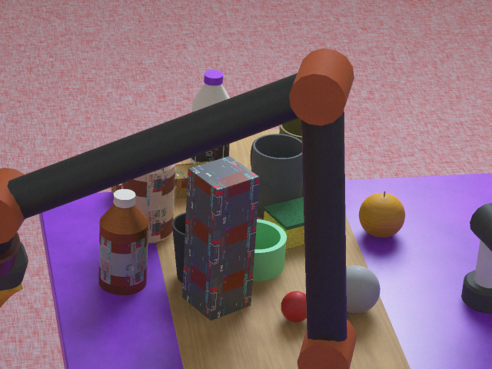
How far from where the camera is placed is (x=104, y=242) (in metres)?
2.217

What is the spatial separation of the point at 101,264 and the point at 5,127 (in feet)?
6.381

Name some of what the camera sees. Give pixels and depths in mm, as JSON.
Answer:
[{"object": "box", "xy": [220, 237], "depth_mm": 2144}, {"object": "mug", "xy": [277, 169], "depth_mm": 2402}]

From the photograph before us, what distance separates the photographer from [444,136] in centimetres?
422.3

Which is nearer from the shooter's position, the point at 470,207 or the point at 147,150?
the point at 147,150

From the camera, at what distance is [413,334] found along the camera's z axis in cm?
220.7

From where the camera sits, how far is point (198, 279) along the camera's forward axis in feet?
7.222

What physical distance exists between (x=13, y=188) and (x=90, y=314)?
452 mm

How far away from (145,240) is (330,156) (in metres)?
0.524

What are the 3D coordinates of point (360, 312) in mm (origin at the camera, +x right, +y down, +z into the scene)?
(159, 177, 2225)

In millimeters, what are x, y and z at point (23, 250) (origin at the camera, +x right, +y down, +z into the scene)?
(-266, 79, 1920)

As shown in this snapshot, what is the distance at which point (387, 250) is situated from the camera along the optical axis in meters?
2.392

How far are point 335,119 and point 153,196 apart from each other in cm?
63.9

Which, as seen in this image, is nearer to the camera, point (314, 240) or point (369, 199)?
point (314, 240)

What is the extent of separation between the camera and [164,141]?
1.759 m

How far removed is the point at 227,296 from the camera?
2204 millimetres

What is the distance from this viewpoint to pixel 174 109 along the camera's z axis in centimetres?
426.9

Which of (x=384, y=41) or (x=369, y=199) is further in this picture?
(x=384, y=41)
